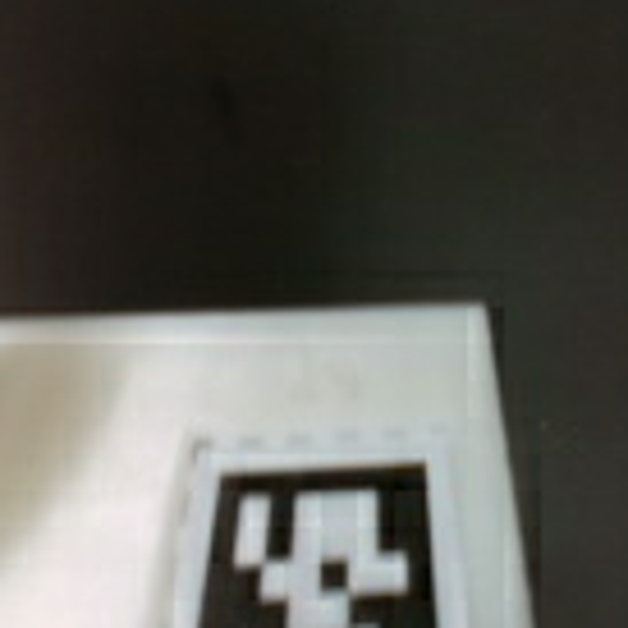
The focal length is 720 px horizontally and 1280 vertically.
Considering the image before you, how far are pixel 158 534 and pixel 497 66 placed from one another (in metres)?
0.089

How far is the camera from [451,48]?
0.139 meters

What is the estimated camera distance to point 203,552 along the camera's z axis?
0.259 feet

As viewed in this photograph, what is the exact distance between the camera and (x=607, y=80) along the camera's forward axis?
14.0cm

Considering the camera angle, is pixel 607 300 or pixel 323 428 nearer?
pixel 323 428

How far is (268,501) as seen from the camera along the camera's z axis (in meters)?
0.082

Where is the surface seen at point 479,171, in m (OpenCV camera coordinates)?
(0.033, -0.016, 0.145)

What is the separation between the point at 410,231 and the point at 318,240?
0.019m

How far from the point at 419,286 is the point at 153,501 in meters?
0.080

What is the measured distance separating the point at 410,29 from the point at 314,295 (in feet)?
0.119

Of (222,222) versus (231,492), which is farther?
(222,222)

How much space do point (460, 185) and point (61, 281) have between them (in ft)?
0.262

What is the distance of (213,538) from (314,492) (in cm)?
1.1

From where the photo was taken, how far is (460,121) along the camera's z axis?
14.2 cm

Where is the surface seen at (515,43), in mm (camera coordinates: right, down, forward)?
(39, -30, 138)

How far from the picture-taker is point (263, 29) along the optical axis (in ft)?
0.453

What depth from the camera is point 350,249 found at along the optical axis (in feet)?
0.489

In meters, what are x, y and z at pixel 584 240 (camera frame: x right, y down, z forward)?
(0.057, -0.009, 0.149)

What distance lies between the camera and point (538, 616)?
0.173 m

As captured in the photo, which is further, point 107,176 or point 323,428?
point 107,176

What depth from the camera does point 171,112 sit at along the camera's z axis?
0.142m
